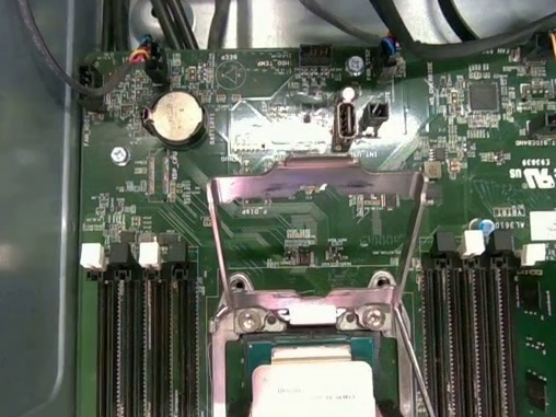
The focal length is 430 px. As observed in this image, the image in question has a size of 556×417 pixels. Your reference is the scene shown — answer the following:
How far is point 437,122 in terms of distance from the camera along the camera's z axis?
17.5 centimetres

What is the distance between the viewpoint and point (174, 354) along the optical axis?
16.2 cm

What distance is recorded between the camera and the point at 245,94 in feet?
0.584

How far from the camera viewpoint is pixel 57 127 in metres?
0.165

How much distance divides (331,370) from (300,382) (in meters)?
0.011

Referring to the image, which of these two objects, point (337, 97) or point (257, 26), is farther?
point (257, 26)

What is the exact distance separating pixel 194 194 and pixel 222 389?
76 mm

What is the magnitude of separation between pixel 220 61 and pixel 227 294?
9.4cm

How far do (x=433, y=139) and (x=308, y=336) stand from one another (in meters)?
0.092

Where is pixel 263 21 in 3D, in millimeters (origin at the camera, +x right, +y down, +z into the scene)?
(-6, -83, 198)

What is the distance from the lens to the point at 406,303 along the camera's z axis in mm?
164

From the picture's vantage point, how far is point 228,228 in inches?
6.70

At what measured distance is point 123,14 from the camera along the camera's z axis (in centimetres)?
20.0

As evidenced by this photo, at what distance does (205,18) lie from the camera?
20.1 centimetres

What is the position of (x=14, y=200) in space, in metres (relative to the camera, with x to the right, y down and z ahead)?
(-0.082, -0.002, 0.136)

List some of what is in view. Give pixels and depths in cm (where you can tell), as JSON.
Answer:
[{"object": "cpu cover", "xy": [316, 183]}, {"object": "green motherboard", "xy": [301, 228], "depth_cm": 17.0}]
